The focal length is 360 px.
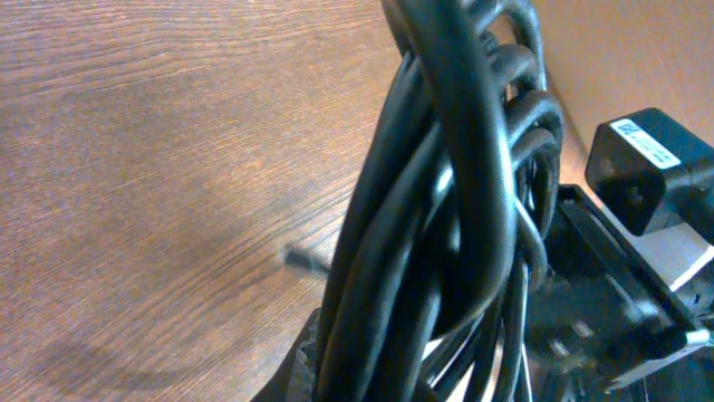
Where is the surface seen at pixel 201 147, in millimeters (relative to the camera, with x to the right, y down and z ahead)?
(-113, -39, 262)

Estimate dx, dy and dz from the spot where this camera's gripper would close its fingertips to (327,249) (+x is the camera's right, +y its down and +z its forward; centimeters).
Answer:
(-2.5, 0.7, 21.2)

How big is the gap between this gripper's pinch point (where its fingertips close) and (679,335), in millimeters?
153

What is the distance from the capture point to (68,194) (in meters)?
0.205

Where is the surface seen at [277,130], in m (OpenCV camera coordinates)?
(-0.069, -0.061, 0.307)

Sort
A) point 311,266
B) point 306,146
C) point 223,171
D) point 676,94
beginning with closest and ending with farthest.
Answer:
point 223,171 < point 311,266 < point 306,146 < point 676,94

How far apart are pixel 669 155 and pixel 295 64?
0.292m

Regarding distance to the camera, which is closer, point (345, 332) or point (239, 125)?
point (345, 332)

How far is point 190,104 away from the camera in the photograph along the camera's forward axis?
0.265 m

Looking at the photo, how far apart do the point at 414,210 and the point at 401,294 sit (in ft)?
0.050

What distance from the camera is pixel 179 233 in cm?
23.7

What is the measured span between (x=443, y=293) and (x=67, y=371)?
214 mm

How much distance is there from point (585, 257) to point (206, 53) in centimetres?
29.4

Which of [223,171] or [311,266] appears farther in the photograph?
[311,266]

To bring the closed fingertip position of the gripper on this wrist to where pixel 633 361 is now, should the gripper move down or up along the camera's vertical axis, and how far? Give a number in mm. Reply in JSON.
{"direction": "down", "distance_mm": 40}

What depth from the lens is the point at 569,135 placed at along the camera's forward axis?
80.2 cm

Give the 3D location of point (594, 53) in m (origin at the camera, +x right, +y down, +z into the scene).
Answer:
(0.501, -0.316, 0.761)

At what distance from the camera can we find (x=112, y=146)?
8.88 inches

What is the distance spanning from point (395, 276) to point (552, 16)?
92.5 cm

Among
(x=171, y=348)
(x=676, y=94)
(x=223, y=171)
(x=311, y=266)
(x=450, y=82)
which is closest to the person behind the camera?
(x=450, y=82)

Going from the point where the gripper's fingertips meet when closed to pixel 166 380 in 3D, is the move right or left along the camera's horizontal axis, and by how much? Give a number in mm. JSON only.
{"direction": "left", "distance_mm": 111}

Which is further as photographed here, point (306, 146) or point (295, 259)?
point (306, 146)

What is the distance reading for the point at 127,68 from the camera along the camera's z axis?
244 mm

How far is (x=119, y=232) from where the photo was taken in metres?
0.216

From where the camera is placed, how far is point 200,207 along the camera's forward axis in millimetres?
250

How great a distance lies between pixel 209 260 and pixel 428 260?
21.3 centimetres

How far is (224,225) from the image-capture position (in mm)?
257
